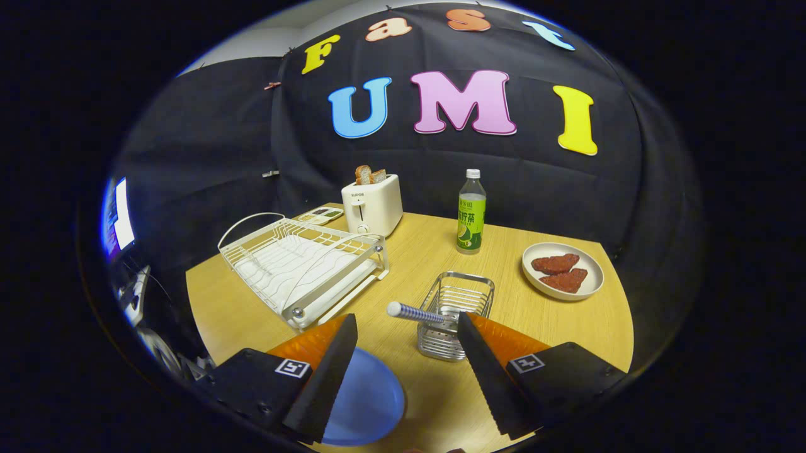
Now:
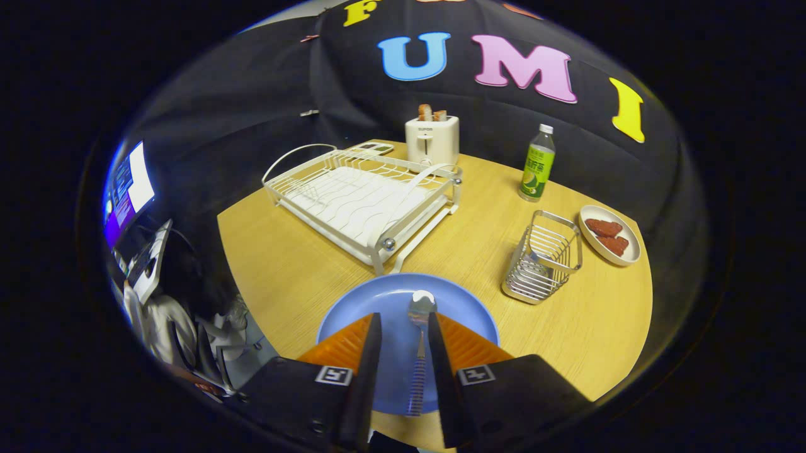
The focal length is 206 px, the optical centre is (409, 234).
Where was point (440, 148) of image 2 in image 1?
[374, 213]
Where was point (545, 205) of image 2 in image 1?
[484, 255]
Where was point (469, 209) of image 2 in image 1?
[401, 271]
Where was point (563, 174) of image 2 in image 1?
[509, 215]
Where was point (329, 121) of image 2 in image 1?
[289, 182]
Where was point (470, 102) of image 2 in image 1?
[411, 155]
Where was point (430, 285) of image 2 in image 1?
hidden
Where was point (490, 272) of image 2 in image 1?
[409, 334]
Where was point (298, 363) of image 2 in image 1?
on the gripper
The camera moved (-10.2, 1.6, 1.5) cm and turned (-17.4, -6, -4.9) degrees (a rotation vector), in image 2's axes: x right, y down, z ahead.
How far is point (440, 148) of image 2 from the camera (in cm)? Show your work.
Match in image 1: (374, 213)
Lens distortion: too large to triangulate
Depth by eye ≈ 44.4 cm
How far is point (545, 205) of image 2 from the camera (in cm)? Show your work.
Match in image 1: (484, 255)
Lens distortion: too large to triangulate
Depth by eye ≈ 40.9 cm
